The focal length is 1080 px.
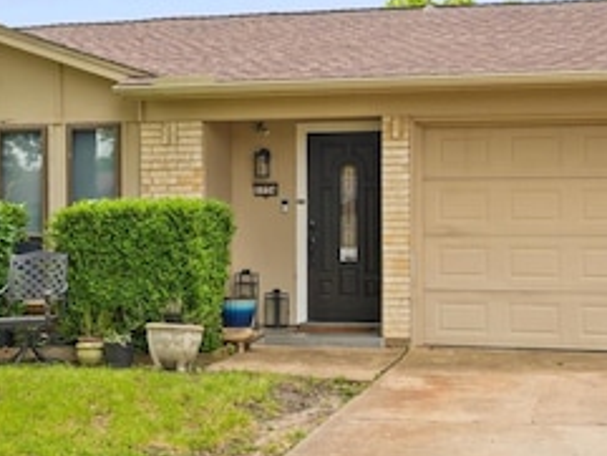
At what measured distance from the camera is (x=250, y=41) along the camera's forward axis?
12.9m

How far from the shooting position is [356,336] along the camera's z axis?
11.1 m

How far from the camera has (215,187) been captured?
454 inches

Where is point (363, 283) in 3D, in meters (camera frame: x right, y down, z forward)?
(0.66, 0.61, 11.83)

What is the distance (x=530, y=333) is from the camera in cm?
1082

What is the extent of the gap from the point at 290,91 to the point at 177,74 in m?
1.24

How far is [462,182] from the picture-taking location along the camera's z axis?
1100 cm

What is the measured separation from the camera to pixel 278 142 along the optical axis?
1194 cm

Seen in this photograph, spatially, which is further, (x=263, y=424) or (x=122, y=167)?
(x=122, y=167)

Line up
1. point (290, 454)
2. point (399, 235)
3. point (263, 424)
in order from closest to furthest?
1. point (290, 454)
2. point (263, 424)
3. point (399, 235)

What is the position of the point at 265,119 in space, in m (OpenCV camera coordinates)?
(-0.40, -1.12, 11.23)

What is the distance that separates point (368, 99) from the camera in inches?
424

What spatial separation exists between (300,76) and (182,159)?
151 centimetres

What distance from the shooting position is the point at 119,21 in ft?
48.7

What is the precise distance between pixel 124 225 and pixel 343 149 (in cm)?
319

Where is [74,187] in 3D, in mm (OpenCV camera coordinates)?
(-2448, -427, 11450)

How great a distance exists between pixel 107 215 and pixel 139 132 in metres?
1.92

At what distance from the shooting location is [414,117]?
10.8m

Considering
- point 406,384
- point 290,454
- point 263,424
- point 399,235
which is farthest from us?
point 399,235

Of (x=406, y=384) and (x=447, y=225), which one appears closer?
(x=406, y=384)

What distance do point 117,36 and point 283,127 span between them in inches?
126

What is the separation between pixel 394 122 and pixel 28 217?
3.91m

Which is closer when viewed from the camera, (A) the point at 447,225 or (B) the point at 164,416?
(B) the point at 164,416
